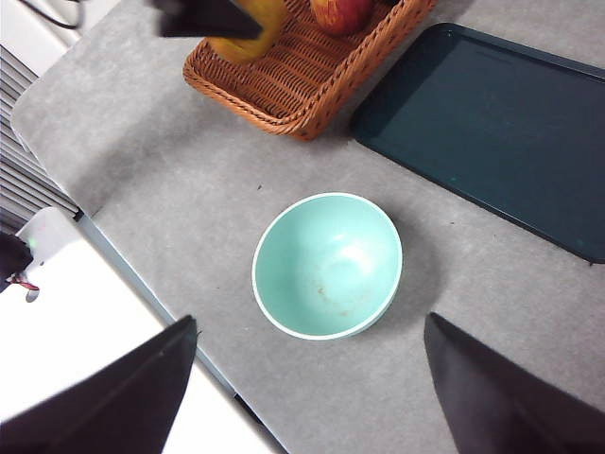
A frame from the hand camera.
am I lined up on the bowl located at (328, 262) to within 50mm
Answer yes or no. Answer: No.
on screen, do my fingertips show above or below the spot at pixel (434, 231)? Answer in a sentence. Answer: The fingertips appear below the spot at pixel (434, 231) in the photo.
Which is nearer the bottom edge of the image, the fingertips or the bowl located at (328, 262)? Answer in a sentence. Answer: The fingertips are nearer the bottom of the image than the bowl located at (328, 262).
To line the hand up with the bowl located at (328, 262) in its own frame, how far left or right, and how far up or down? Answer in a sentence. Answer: The alignment correction needed for the bowl located at (328, 262) in the gripper's frame is 16mm right and 98mm down.
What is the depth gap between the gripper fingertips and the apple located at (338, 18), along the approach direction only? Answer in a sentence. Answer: Along the tool axis, the apple located at (338, 18) sits beyond the tool tip by 388mm.
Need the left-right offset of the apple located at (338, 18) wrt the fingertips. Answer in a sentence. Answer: The side offset from the fingertips to the apple located at (338, 18) works out to 30mm right.
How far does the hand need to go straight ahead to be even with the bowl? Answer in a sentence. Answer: The remaining forward travel before the fingers are even with the bowl is 242mm.
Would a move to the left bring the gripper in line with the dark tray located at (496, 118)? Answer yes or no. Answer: No.
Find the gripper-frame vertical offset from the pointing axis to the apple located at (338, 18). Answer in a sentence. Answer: The gripper's vertical error to the apple located at (338, 18), expressed in its own frame, is 112mm up.
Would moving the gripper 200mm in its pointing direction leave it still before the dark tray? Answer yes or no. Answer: Yes.
